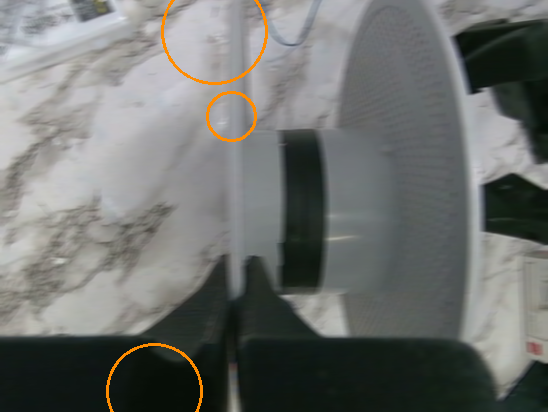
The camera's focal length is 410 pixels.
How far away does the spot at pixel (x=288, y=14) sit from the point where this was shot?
About 35.2 centimeters.

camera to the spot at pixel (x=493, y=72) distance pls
About 20.0 centimeters.

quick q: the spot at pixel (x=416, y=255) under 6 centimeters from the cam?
No.

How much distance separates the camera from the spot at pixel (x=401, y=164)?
About 15.6 centimeters.

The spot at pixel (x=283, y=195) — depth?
About 16.1 centimeters.

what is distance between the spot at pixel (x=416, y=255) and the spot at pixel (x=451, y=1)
About 36.6 centimeters.

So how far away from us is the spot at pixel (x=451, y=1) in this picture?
About 41.0 centimeters.

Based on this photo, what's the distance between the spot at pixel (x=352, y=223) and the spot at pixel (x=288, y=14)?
About 25.6 centimeters.

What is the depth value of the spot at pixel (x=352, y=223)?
About 16.2 centimeters.

